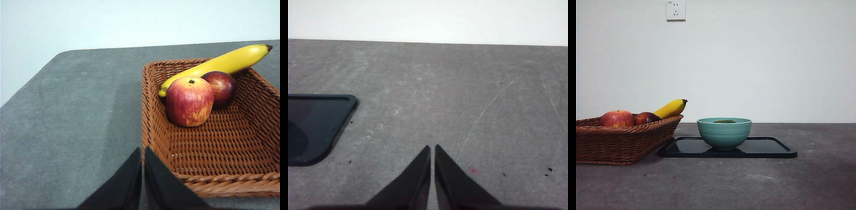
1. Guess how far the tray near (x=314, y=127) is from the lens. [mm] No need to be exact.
303
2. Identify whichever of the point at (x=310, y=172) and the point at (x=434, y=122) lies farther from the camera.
point at (x=434, y=122)
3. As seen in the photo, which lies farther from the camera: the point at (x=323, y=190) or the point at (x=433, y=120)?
point at (x=433, y=120)
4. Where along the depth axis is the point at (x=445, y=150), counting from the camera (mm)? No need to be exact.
274
